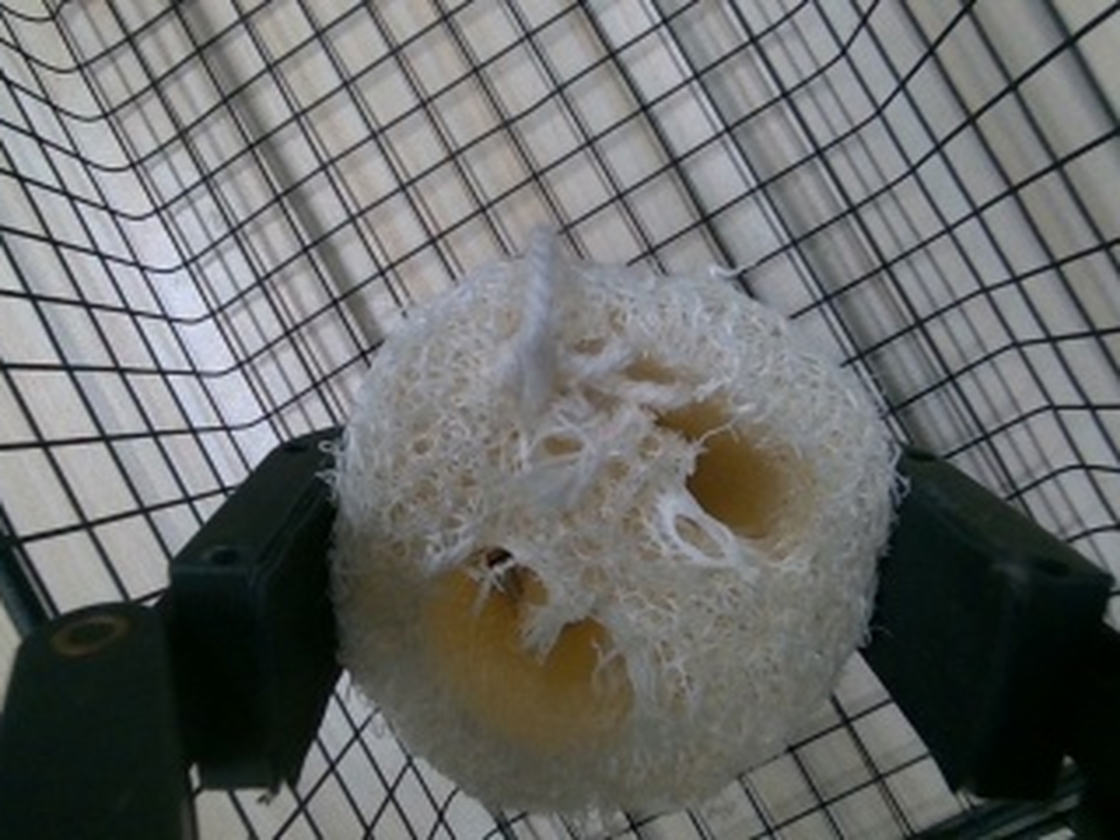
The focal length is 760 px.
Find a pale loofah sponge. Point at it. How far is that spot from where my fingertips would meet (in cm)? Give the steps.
Where the fingertips would meet: at (580, 463), depth ≈ 11.2 cm
Pale loofah sponge: at (617, 477), depth ≈ 6.5 cm
Ahead = object depth − fingertip depth = 6.5 − 11.2 = -4.7 cm
Right of the fingertips ≈ -0.1 cm
Down from the fingertips ≈ -0.2 cm
Total distance = √(ahead² + right² + down²) = √((-4.7)² + (-0.1)² + (-0.2)²) = 4.7 cm
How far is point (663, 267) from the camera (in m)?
0.16
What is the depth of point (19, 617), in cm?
9.1
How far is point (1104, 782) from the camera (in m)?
0.06
